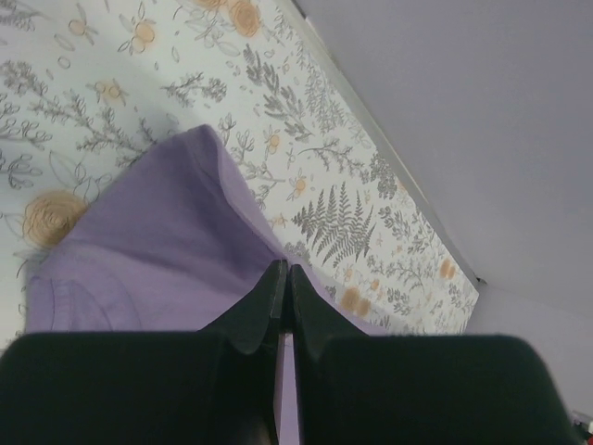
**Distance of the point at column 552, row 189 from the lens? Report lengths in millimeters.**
424

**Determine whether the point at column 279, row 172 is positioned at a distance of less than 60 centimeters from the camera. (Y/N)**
Y

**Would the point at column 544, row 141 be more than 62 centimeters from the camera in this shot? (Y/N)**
N

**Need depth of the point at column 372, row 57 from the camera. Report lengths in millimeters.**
367

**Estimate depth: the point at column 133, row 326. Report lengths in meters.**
0.285

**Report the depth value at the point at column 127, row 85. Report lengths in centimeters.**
24.5

